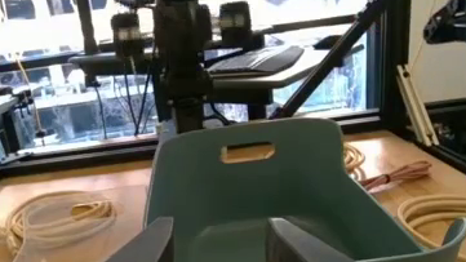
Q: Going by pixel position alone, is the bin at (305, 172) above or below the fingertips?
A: Above.
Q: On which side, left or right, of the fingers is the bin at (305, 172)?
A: right
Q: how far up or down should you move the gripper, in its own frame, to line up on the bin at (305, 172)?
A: 10.3 centimeters down.
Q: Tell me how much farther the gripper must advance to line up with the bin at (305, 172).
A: Roughly 31.2 centimeters.
